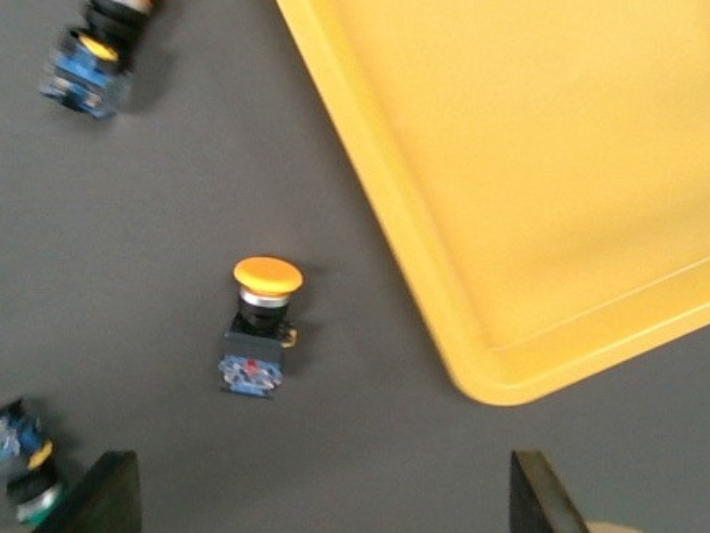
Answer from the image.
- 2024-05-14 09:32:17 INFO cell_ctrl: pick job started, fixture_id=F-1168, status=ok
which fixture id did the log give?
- F-1168
- Estimate how far from the lens the spot at (491, 410) is. Use a full sentence.
- Relative to the camera, the spot at (491, 410) sits at a depth of 42.4 centimetres.
- Estimate how far the tray @ (579, 86) lies from the spot at (163, 487) in the physical scene. Tell me briefly.
- Straight-line distance, the spot at (163, 487) to the tray @ (579, 86): 36.7 centimetres.
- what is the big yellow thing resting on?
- a grey surface
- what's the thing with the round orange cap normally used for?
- pressing to control a machine
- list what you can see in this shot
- A yellow tray, three push-button switches and two dark gripper fingers over a grey surface.
- Would you say the spot at (573, 187) sits under 86 centimetres away from the camera?
- yes
- From the camera, how far is the tray @ (579, 86)? Use a full sentence.
- The camera's distance to the tray @ (579, 86) comes out to 35.4 centimetres.
